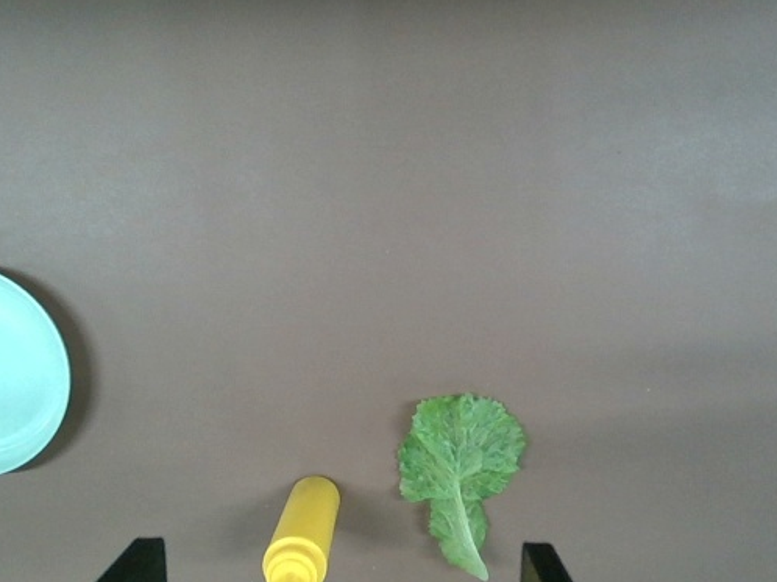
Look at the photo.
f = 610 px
Prompt: If I drag the leaf seen at <464, 447> straight toward the yellow squeeze bottle seen at <297, 556>, which way does it move in the image, left or right?
Response: left

Prompt: To approach the yellow squeeze bottle seen at <297, 556> from the side away from the leaf seen at <464, 447>, do I come in from the left or right, in the camera view?
Response: left

